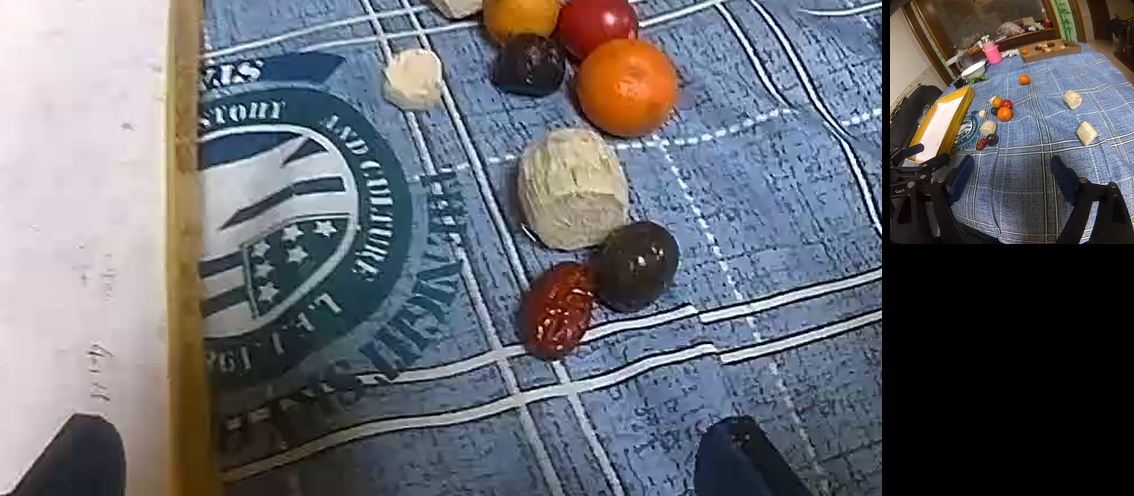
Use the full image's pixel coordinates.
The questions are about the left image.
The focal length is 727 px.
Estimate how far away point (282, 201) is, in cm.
23.4
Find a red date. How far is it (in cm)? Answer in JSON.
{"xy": [557, 310], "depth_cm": 19.6}
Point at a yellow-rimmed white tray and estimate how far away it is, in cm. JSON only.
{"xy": [177, 160], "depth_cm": 20.5}
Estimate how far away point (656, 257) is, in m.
0.201
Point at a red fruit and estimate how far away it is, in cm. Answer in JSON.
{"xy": [598, 22], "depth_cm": 25.2}
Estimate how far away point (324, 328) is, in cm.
20.6
